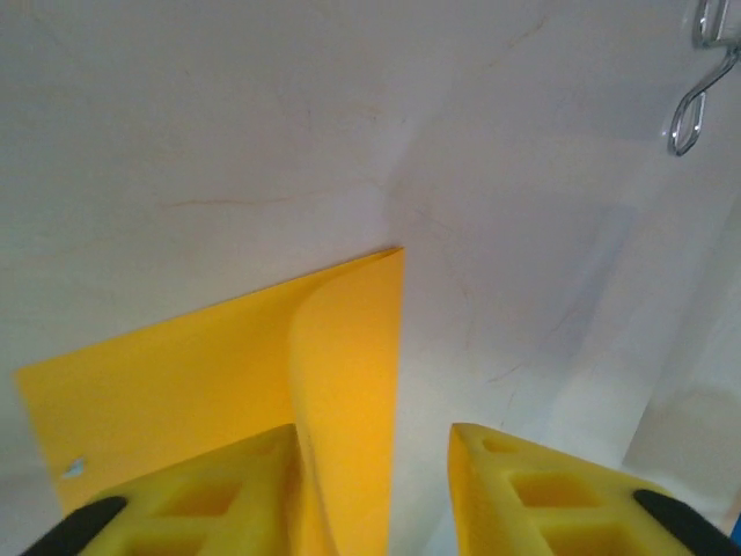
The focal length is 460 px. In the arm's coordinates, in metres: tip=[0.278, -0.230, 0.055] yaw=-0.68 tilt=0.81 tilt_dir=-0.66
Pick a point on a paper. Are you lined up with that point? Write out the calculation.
Paper: pixel (302, 352)
Spot straight below the gripper: (270, 370)
Offset right in the picture ≈ 0.010 m
Offset up in the picture ≈ 0.000 m
Picture right, in the arm's axes = (cos(yaw), sin(yaw)) = (cos(-0.68), sin(-0.68)) = (0.778, -0.629)
Picture up, in the arm's axes = (-sin(yaw), cos(yaw)) = (0.629, 0.778)
Move = offset right · picture right + offset up · picture up = 0.010 · (0.778, -0.629) + 0.000 · (0.629, 0.778) = (0.008, -0.006) m
Target = tip + move = (0.278, -0.230) + (0.008, -0.006) = (0.286, -0.236) m
Distance to move = √(0.008² + (-0.006)²) = 0.010 m
Lined up (within 0.02 m)? 0.010 < 0.02, so yes
